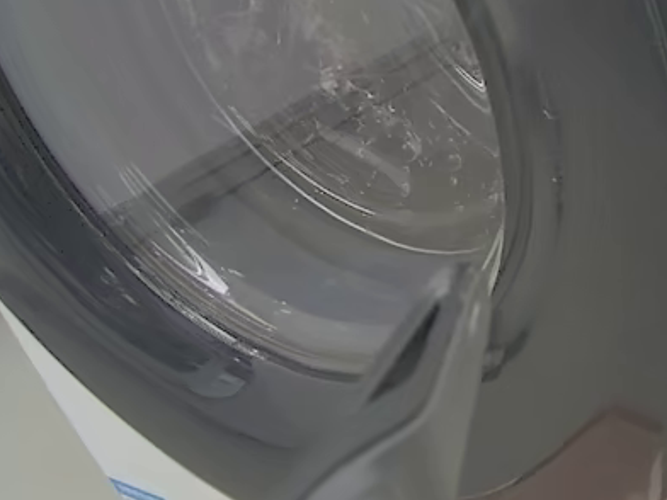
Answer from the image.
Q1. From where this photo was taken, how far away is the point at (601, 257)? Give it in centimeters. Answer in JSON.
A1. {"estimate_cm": 23.5}

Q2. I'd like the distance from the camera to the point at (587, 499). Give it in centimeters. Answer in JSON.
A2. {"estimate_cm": 29.5}

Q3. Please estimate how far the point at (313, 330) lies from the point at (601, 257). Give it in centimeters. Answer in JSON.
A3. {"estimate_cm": 22.2}

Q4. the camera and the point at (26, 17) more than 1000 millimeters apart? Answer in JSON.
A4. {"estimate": false}

